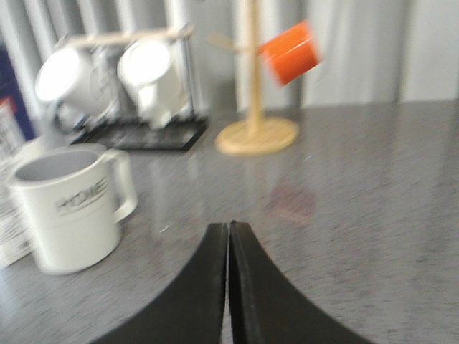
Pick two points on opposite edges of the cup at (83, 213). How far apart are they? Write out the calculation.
True span ≈ 12.7 cm
Edges: (60, 148), (100, 259)
Span in the image = √((100 - 60)² + (259 - 148)²) = 118 px
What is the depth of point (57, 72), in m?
0.556
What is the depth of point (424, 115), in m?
0.610
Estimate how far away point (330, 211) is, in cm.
38.9
